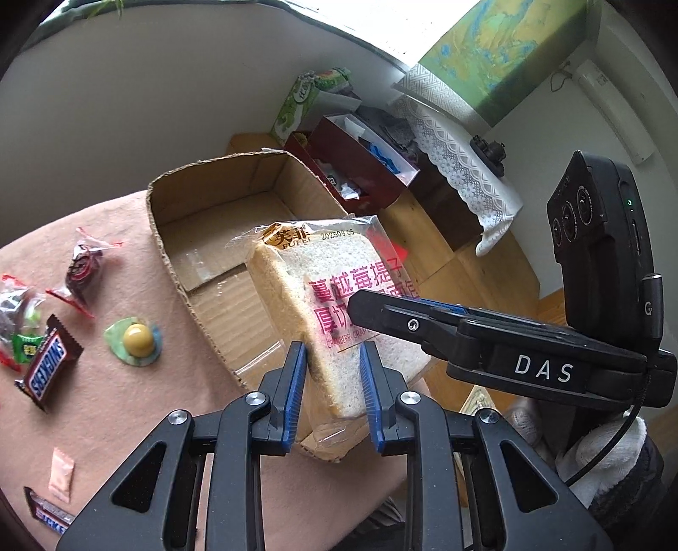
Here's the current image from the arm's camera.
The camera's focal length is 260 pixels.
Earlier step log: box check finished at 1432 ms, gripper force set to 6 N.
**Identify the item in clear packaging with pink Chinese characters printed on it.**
It is a packaged slice or block of thick white bread.

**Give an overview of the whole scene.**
A black gripper with blue-edged fingers is at a packaged piece of bread over an open cardboard box, with a second gripper device marked DAS reaching in from the right. Snacks, including wrapped candies and chocolate bars, are scattered on a pink cloth to the left. Behind them are a wooden surface with boxes, a lace cloth and a bright window.

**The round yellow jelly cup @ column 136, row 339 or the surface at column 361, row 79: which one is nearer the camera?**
The round yellow jelly cup @ column 136, row 339

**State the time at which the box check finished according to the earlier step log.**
The box check finished at 1432 ms.

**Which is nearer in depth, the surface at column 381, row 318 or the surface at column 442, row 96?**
The surface at column 381, row 318

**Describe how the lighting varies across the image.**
Bright daylight comes in from the window at the top, while the lower right corner is noticeably darker.

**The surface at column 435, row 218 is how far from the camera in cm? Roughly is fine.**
About 132 centimetres

